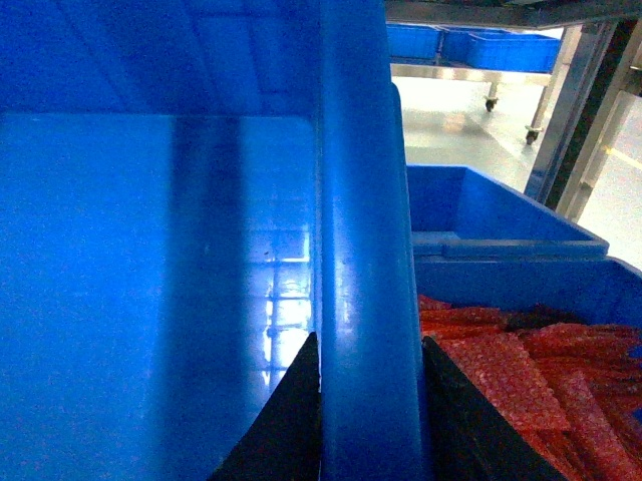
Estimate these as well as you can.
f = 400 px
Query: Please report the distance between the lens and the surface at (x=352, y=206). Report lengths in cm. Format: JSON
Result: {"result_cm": 8.3}
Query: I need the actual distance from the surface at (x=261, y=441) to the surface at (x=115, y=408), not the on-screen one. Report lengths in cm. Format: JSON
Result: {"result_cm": 17.8}
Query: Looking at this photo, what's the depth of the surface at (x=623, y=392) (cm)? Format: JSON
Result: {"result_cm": 42.1}
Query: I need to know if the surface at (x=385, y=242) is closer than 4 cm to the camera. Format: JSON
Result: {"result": false}
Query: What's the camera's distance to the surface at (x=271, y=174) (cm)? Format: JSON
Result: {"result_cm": 25.6}
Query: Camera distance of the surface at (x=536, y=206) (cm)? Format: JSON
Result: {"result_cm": 69.5}
